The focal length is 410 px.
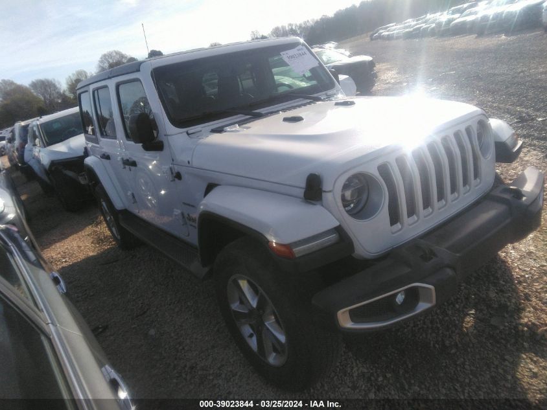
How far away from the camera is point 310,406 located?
2416 millimetres

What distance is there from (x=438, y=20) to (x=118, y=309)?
31476 mm

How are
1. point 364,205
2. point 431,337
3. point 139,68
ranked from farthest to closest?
point 139,68, point 431,337, point 364,205

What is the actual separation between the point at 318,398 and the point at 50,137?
832 centimetres

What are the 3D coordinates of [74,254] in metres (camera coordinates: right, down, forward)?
(-2.83, 0.70, 5.81)

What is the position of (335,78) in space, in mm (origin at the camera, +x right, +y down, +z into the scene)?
(664, -1356, 4391)

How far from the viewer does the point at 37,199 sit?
1028cm

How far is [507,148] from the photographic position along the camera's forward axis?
2.84m

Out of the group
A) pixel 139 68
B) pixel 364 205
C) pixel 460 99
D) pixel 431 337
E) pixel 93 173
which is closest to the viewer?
pixel 364 205

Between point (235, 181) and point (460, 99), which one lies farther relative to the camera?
point (460, 99)

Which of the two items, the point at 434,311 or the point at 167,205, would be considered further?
the point at 167,205

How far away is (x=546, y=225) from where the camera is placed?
11.8ft

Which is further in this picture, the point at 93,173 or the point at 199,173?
the point at 93,173

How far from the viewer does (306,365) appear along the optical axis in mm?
2188

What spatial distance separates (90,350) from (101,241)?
15.0 ft

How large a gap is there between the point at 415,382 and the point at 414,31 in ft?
112

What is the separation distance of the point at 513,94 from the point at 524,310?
6.35 metres

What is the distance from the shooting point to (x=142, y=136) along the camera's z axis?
3097 mm

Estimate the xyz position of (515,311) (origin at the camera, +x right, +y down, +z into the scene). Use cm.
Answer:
(162, 71, 273)

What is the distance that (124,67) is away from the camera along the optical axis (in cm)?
373

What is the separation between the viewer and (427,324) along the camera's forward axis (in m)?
2.80

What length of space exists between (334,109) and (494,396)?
82.4 inches

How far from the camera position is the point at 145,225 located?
4.28m
